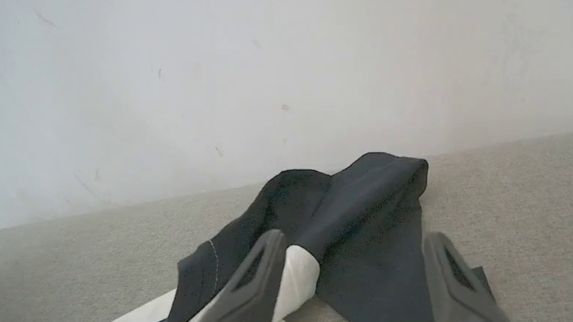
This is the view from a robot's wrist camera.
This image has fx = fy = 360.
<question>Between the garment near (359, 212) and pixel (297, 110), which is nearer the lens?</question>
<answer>The garment near (359, 212).</answer>
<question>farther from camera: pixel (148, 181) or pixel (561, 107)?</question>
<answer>Pixel (148, 181).</answer>
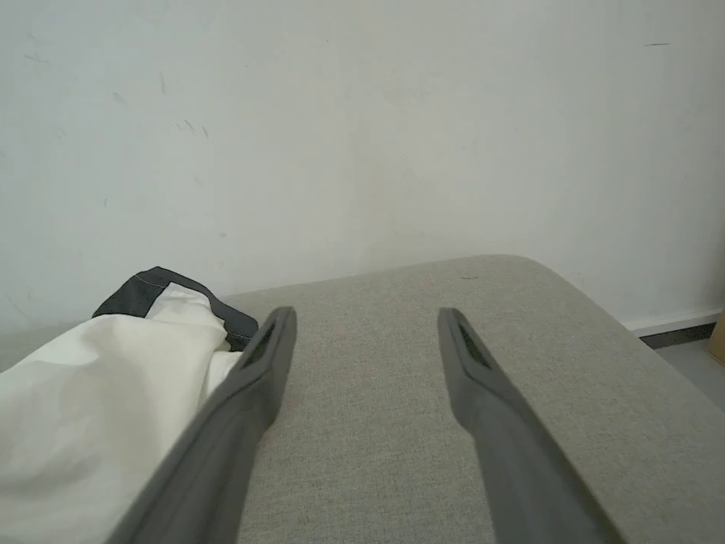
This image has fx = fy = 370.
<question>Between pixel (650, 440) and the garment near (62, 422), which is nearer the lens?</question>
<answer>The garment near (62, 422).</answer>
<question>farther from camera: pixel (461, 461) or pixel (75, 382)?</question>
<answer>Pixel (461, 461).</answer>
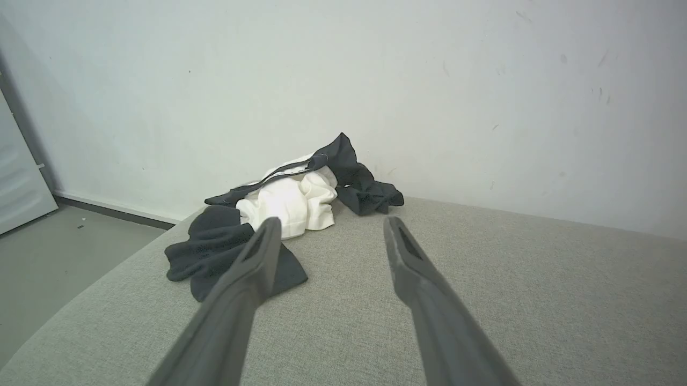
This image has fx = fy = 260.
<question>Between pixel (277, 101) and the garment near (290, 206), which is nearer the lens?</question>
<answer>The garment near (290, 206).</answer>
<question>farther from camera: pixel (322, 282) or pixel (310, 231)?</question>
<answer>Pixel (310, 231).</answer>
